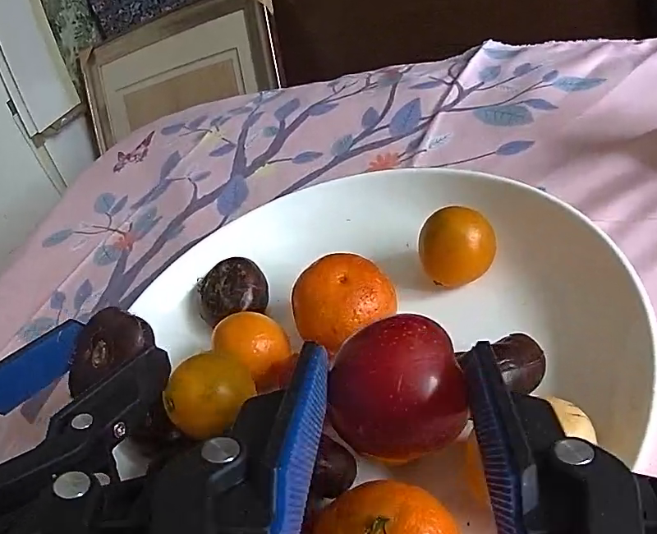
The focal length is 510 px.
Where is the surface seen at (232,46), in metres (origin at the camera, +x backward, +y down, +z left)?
(-1.085, -0.504, 0.237)

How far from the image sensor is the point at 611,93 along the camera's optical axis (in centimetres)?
33.4

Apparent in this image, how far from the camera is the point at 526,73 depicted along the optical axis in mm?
396

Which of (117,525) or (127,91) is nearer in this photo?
(117,525)

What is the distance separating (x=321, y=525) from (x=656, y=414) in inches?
4.32

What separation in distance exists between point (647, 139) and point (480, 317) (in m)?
0.186

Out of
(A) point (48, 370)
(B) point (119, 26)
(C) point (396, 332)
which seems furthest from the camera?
(B) point (119, 26)

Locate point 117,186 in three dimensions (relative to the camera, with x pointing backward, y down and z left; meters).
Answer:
(-0.517, -0.084, 0.234)

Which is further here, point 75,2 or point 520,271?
point 75,2

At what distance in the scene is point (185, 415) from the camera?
185 millimetres

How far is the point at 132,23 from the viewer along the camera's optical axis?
51.14 inches

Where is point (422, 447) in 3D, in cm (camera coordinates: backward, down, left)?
(-12.5, 4.7, -2.3)

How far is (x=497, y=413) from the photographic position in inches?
3.65

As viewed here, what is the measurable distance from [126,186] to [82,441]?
43.1 centimetres

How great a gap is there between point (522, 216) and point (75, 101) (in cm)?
148.3

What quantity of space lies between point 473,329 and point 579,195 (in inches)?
4.56

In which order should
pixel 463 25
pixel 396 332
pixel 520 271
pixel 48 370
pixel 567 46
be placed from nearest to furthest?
1. pixel 396 332
2. pixel 48 370
3. pixel 520 271
4. pixel 567 46
5. pixel 463 25

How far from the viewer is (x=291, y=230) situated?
297 mm

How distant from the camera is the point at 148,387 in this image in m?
0.161

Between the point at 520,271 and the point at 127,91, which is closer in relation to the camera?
the point at 520,271

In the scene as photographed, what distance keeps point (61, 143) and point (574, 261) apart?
1.485 meters

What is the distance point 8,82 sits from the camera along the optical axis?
3.704ft

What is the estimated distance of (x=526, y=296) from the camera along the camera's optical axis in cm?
22.0
